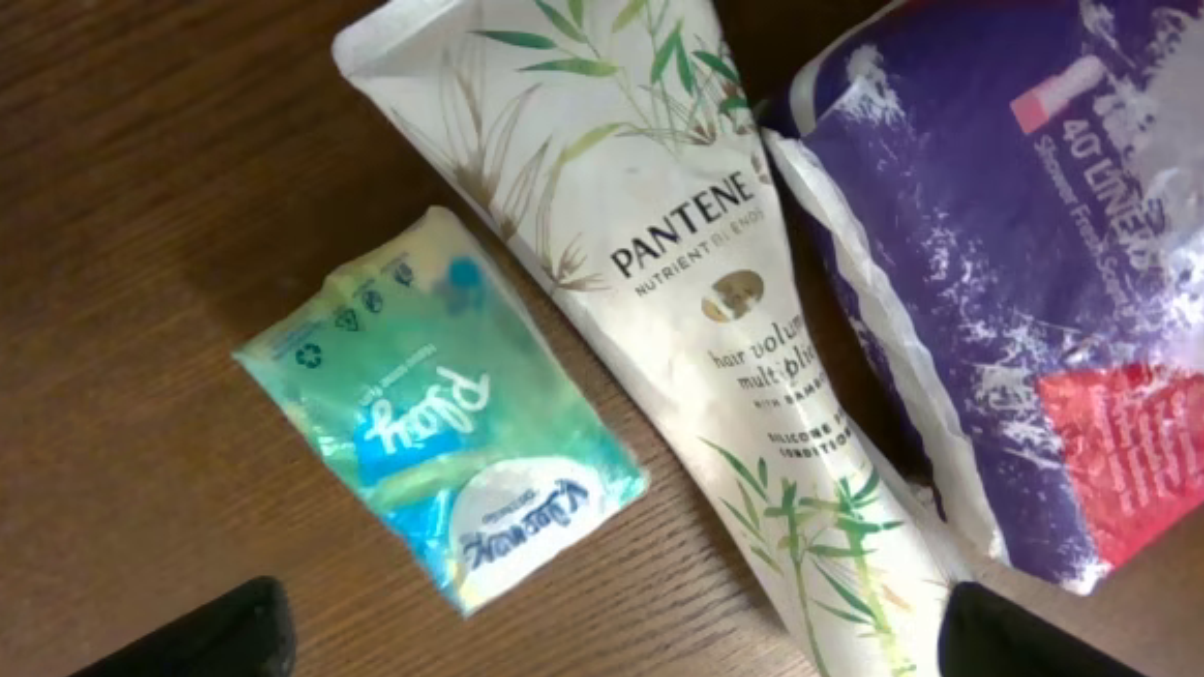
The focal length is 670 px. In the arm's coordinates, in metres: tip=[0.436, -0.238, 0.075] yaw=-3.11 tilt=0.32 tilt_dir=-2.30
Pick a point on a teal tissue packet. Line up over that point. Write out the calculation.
Teal tissue packet: at (408, 371)
Where the gripper would land: (558, 483)
Gap right in the picture ≈ -0.030 m
Gap up in the picture ≈ 0.026 m
Picture right, in the arm's axes = (cos(yaw), sin(yaw)) = (cos(-3.11), sin(-3.11)) = (-1.000, -0.032)
Picture up, in the arm's axes = (-sin(yaw), cos(yaw)) = (0.032, -1.000)
Move = gap right × picture right + gap up × picture up = -0.030 × (-1.000, -0.032) + 0.026 × (0.032, -1.000) = (0.031, -0.025) m
Goal = tip + move = (0.436, -0.238) + (0.031, -0.025) = (0.467, -0.263) m
Length of the move = √(0.031² + (-0.025)²) = 0.040 m
Already lined up (within 0.02 m)? 0.040 ≥ 0.02, so no
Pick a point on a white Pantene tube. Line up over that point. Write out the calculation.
White Pantene tube: at (565, 102)
Where the gripper would land: (558, 483)
Gap right in the picture ≈ 0.002 m
Gap up in the picture ≈ 0.078 m
Picture right, in the arm's axes = (cos(yaw), sin(yaw)) = (cos(-3.11), sin(-3.11)) = (-1.000, -0.032)
Picture up, in the arm's axes = (-sin(yaw), cos(yaw)) = (0.032, -1.000)
Move = gap right × picture right + gap up × picture up = 0.002 × (-1.000, -0.032) + 0.078 × (0.032, -1.000) = (0.000, -0.078) m
Goal = tip + move = (0.436, -0.238) + (0.000, -0.078) = (0.436, -0.316) m
Length of the move = √(0.000² + (-0.078)²) = 0.078 m
Already lined up (within 0.02 m)? 0.078 ≥ 0.02, so no
